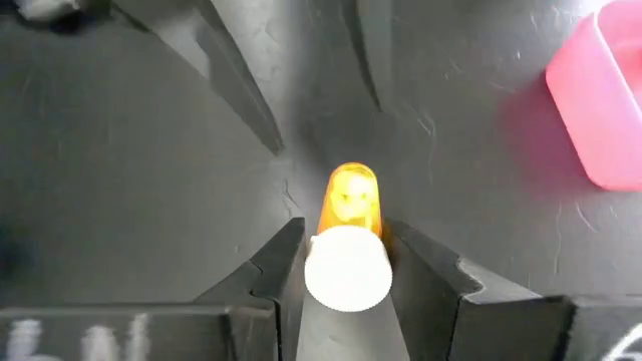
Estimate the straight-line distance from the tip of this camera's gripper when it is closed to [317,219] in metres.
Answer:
0.15

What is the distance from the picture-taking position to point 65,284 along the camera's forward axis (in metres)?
0.27

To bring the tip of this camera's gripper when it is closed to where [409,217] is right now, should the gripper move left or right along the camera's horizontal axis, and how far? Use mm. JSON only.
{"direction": "right", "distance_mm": 60}

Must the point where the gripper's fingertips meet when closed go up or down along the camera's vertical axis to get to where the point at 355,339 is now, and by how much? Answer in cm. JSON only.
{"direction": "down", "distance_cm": 10.1}

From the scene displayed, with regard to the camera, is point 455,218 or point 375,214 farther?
point 455,218

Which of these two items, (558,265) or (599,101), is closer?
(599,101)

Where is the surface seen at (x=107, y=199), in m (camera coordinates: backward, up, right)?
(-0.279, -0.017, -0.181)

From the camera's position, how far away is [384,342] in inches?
9.46

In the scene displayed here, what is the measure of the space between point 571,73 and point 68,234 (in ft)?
1.36

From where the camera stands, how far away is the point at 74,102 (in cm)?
29.8

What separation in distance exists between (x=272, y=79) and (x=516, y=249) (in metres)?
0.24

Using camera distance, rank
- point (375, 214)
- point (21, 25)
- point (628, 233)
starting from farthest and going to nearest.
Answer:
point (21, 25) → point (628, 233) → point (375, 214)

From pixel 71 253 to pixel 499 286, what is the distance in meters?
0.33

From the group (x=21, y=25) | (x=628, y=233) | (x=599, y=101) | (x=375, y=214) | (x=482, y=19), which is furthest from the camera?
(x=21, y=25)

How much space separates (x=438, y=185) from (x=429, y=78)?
9.0cm

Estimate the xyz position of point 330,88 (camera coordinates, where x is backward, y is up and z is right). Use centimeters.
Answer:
(-27.8, 7.7, 1.0)

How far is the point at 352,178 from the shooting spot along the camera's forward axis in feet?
0.34

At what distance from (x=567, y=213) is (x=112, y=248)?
363 mm

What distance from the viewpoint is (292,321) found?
0.249 ft

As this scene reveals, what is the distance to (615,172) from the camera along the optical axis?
0.730 feet

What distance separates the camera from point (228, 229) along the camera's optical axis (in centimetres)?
26.5

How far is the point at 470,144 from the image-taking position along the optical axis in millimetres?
260

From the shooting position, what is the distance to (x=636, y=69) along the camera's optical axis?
25.5cm

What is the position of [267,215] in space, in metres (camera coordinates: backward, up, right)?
(-0.264, -0.029, -0.041)

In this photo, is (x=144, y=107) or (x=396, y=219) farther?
(x=144, y=107)

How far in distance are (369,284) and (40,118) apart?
35.1 cm

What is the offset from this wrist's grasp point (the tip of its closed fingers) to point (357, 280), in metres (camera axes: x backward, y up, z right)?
(0.019, -0.009, 0.000)
